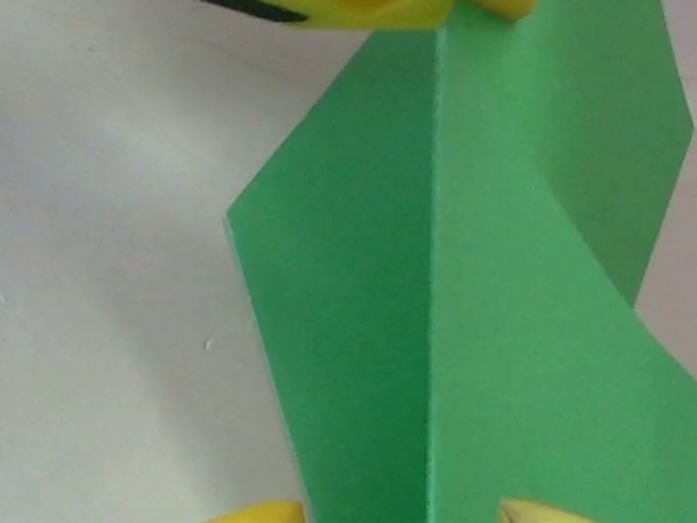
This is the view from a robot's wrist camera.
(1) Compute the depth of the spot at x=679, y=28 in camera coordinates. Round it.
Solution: 9 inches.
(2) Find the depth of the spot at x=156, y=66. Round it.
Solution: 8 inches.
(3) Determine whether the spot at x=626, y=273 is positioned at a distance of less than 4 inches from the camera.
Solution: No.
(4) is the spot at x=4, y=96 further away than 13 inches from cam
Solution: No.
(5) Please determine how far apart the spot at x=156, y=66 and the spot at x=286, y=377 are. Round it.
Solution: 4 inches.
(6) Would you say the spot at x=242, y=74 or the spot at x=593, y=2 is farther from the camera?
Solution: The spot at x=242, y=74.
